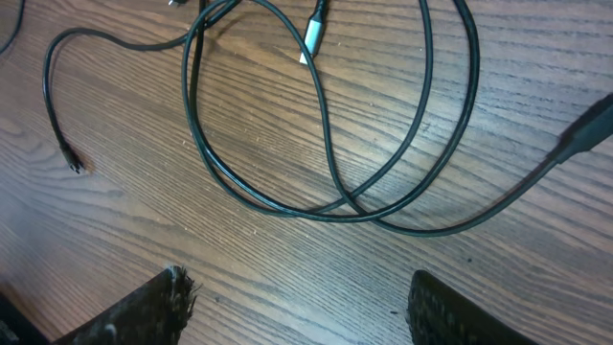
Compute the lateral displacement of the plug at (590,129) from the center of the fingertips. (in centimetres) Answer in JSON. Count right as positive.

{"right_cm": 14.2}

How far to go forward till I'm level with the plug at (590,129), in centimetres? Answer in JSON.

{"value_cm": 7.7}

